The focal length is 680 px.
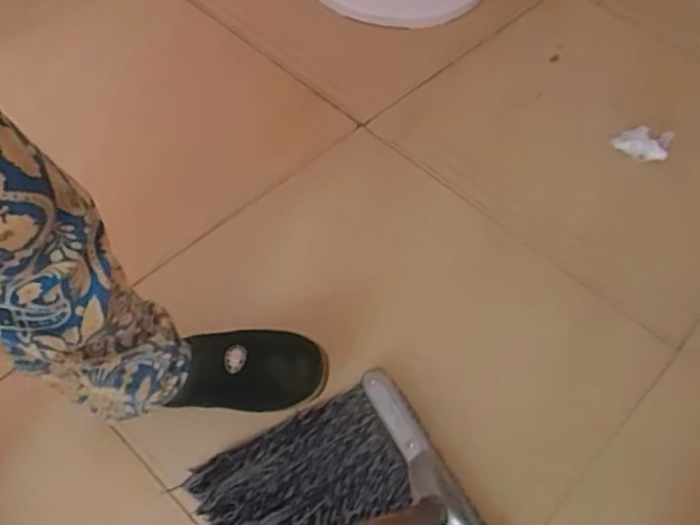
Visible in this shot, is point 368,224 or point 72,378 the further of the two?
point 368,224

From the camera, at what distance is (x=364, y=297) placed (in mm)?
1008

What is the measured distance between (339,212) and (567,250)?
1.145ft

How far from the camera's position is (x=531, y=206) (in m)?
1.079

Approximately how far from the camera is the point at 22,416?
36.42 inches

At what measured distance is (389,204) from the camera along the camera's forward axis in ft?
3.460

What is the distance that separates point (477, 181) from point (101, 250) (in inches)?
26.22

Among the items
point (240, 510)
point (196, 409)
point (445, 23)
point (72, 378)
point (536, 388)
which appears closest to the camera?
point (72, 378)

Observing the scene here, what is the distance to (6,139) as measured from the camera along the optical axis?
18.34 inches

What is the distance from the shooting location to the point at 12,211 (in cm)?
47.8

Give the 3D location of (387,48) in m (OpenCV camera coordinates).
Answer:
(0.073, -0.419, 1.334)

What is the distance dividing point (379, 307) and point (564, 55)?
2.225ft

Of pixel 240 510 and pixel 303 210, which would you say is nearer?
pixel 240 510

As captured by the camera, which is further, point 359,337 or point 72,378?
point 359,337

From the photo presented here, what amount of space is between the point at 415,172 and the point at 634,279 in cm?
36.9

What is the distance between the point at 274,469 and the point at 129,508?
0.271 meters

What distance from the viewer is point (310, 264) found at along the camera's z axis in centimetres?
101.9

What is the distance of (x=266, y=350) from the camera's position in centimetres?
80.8

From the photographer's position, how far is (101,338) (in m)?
0.669

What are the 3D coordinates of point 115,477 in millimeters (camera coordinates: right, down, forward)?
(-325, 298, 945)

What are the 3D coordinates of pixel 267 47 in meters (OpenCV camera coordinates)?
(-0.161, -0.423, 1.342)

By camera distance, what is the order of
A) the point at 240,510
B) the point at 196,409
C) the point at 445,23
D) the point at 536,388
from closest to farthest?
1. the point at 240,510
2. the point at 196,409
3. the point at 536,388
4. the point at 445,23

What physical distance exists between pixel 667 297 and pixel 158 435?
0.745 m
